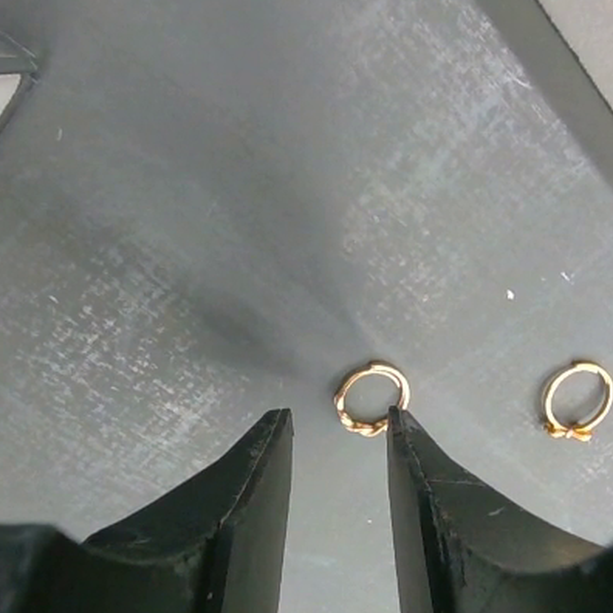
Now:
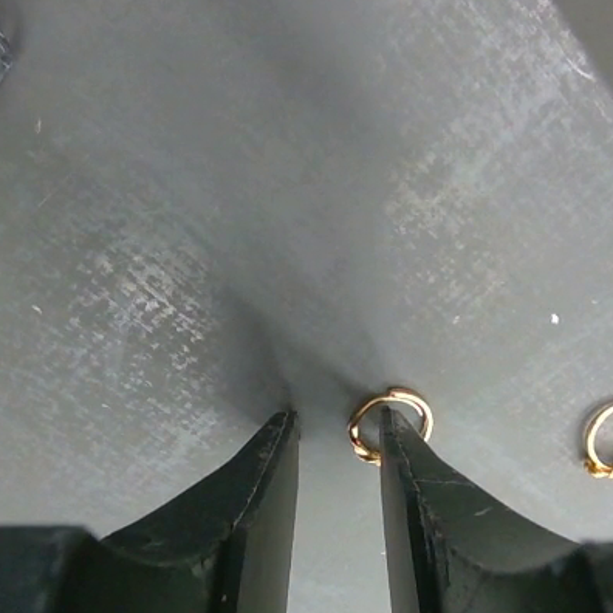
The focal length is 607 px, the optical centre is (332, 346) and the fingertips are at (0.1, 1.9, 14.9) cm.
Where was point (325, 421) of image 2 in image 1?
[313, 396]
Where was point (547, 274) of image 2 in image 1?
[501, 255]
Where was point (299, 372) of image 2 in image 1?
[289, 351]
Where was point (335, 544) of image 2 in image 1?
[325, 514]
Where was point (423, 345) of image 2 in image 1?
[397, 322]
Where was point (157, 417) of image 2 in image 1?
[161, 397]
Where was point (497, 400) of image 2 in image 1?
[464, 370]
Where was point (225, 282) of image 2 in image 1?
[222, 270]
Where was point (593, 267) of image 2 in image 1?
[540, 247]
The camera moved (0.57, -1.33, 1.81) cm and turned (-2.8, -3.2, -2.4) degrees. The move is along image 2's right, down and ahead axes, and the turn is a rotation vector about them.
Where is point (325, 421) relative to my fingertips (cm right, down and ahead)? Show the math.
Same point in image 1: (313, 396)
Lens distortion: small
Corrected for the turn = (313, 396) rotated by (2.8, 3.2, 2.4) degrees = (345, 366)
Disparity in y = 366 − 421 = -55 px
Pixels from centre = 366 − 346 = 20 px
Depth = (focal length × move down − pixels from centre × move ahead) / disparity = (607 × (-1.33) − 20 × 1.81) / (-55) = (-807.31 − 36.2) / (-55) = -843.51 / (-55) = 15.3 cm
Right of the camera = (x − centre x) × depth / focal length = (325 − 332) × 15.3 / 607 = -0.2 cm
Down from the camera = (y − centre y) × depth / focal length = (421 − 346) × 15.3 / 607 = 1.9 cm
Offset = (right, down, depth) − fingertips = (-0.2, 1.9, 15.3) − (0.1, 1.9, 14.9) = (-0.3, 0.0, 0.4) cm
Between the fingers? yes
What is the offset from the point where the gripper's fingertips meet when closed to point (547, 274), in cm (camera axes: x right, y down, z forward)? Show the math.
Same point in image 1: (501, 255)
Lens distortion: small
Corrected for the turn = (501, 255) rotated by (2.8, 3.2, 2.4) degrees = (544, 231)
Disparity in y = 231 − 274 = -43 px
Pixels from centre = 231 − 346 = -115 px
Depth = (focal length × move down − pixels from centre × move ahead) / disparity = (607 × (-1.33) − (-115) × 1.81) / (-43) = (-807.31 − (-208.15)) / (-43) = -599.16 / (-43) = 13.9 cm
Right of the camera = (x − centre x) × depth / focal length = (547 − 332) × 13.9 / 607 = 4.9 cm
Down from the camera = (y − centre y) × depth / focal length = (274 − 346) × 13.9 / 607 = -1.6 cm
Offset = (right, down, depth) − fingertips = (4.9, -1.6, 13.9) − (0.1, 1.9, 14.9) = (4.8, -3.5, -1.0) cm
Between the fingers? no
